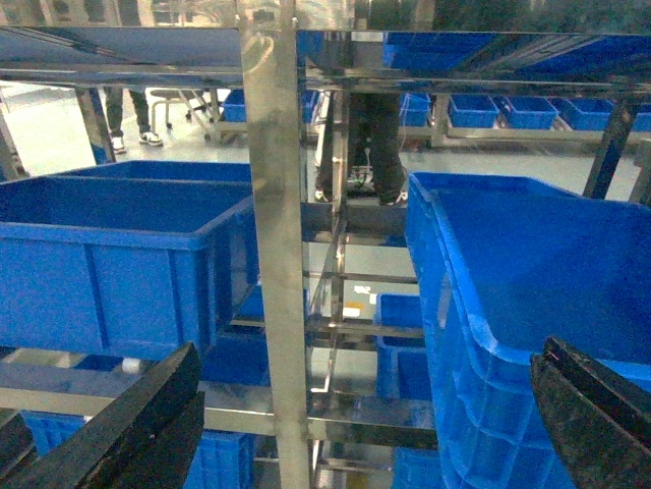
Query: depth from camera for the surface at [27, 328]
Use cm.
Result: Approx. 51.8 centimetres
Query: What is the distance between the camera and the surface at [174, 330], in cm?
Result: Approx. 49.0 centimetres
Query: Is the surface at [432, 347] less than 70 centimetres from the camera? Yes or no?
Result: Yes
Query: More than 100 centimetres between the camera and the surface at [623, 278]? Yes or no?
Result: No
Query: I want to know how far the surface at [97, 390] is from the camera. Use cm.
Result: Approx. 47.9 centimetres
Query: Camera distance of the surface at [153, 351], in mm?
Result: Approx. 508 millimetres
